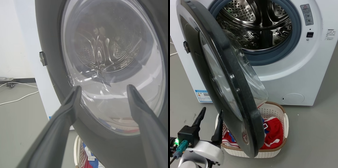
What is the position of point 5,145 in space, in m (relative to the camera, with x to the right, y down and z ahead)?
(-0.398, 0.318, 0.671)

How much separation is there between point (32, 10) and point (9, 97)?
853 millimetres

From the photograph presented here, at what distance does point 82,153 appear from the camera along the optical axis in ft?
1.492

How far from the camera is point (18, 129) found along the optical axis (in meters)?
0.752

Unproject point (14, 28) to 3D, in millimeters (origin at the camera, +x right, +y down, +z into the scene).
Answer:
(-511, -410, 942)

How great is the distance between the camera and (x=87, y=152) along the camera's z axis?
0.447 m

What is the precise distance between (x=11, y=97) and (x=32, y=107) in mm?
249

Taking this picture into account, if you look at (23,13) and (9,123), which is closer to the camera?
(23,13)

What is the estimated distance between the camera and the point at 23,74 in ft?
3.811

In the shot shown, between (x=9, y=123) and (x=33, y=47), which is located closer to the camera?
(x=33, y=47)

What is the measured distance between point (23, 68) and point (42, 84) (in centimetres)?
73.1

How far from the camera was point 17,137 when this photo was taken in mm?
706

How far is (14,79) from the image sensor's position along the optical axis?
1183 mm

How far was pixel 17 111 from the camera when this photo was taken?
88.9cm

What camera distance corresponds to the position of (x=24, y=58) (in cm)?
107.0

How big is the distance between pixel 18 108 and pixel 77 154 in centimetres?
65.1

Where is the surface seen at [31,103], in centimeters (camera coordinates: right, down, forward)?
(-37.5, 14.6, 93.7)

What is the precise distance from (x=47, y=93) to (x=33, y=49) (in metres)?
0.187

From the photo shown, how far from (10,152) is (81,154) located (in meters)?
0.399

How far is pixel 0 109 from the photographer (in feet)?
3.003
